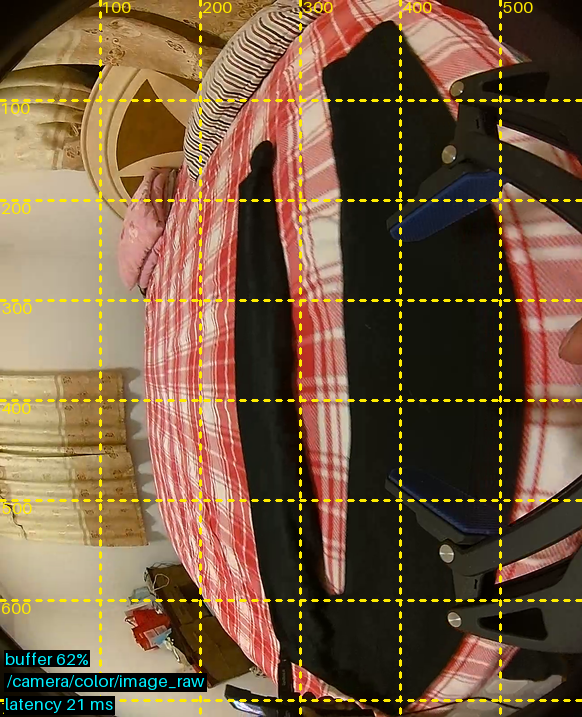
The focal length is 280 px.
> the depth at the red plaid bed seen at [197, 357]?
roughly 53.0 centimeters
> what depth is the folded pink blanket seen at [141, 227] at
roughly 90.7 centimeters
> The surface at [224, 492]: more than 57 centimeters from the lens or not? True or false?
false
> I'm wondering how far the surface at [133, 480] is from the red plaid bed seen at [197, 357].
roughly 202.0 centimeters
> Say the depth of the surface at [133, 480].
roughly 176.8 centimeters
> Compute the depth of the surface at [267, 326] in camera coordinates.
roughly 29.3 centimeters
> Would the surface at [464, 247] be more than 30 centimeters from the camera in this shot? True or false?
false
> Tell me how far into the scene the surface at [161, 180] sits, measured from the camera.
roughly 92.7 centimeters
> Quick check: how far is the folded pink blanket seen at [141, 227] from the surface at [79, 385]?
roughly 149.2 centimeters
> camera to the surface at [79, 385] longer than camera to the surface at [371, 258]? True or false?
true
